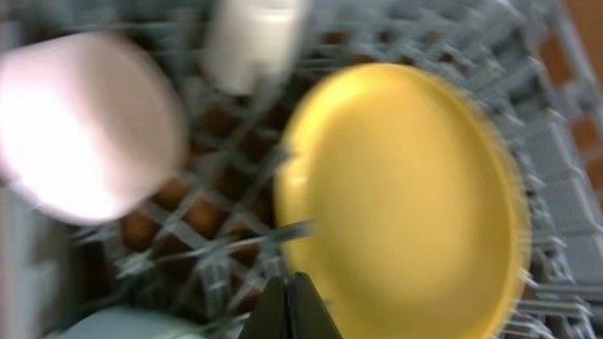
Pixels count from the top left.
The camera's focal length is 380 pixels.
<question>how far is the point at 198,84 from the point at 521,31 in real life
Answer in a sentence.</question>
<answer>The straight-line distance between the point at 521,31 and the point at 198,84 is 349 millimetres.</answer>
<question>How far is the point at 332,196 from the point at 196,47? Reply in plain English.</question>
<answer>Straight-line distance, the point at 332,196 to the point at 196,47: 183 millimetres.</answer>
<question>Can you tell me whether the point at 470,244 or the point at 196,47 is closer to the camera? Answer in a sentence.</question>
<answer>Of the point at 470,244 and the point at 196,47, the lower depth value goes to the point at 470,244.</answer>
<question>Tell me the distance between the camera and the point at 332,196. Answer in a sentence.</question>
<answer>From the lens, the point at 332,196 is about 293 millimetres away.</answer>
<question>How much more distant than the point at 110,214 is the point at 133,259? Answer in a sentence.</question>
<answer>The front-to-back separation from the point at 110,214 back to the point at 133,259 is 72 millimetres.</answer>
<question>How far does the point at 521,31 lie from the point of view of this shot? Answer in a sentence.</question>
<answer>The depth of the point at 521,31 is 419 millimetres.</answer>
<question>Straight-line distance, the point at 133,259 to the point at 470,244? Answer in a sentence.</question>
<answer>The Euclidean distance from the point at 133,259 to the point at 470,244 measures 254 millimetres.</answer>
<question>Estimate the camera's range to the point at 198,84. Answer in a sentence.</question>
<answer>Along the camera's viewing axis, the point at 198,84 is 330 millimetres out.</answer>
